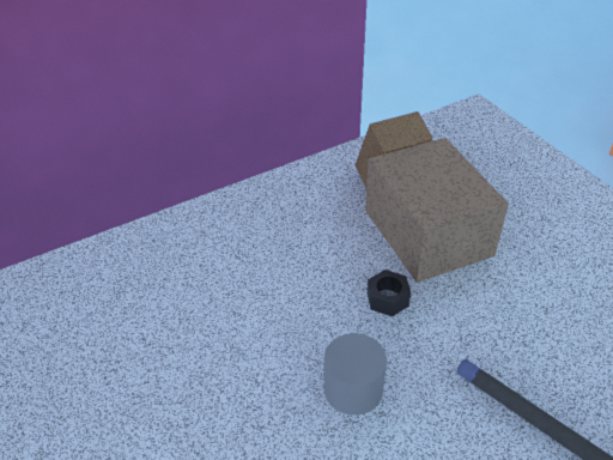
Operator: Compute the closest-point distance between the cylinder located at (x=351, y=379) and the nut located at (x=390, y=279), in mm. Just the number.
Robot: 53
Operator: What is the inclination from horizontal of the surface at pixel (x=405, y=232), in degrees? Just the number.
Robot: 90
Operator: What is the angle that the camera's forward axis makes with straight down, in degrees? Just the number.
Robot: 46
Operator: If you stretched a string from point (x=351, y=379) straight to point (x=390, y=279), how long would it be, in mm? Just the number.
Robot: 121
